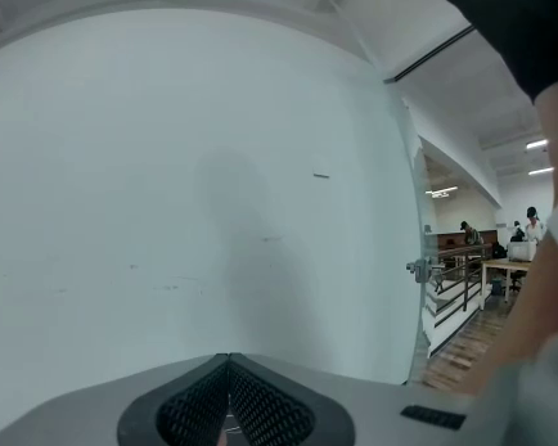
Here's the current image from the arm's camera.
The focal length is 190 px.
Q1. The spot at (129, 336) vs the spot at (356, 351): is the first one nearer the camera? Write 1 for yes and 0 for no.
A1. 1

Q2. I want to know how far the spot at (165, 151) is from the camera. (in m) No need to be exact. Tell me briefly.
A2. Measured from the camera, the spot at (165, 151) is 0.61 metres away.

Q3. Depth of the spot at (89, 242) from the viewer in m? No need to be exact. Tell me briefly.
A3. The spot at (89, 242) lies at roughly 0.44 metres from the camera.

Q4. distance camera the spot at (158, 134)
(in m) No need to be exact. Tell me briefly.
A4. The estimated depth of the spot at (158, 134) from the camera is 0.60 metres.

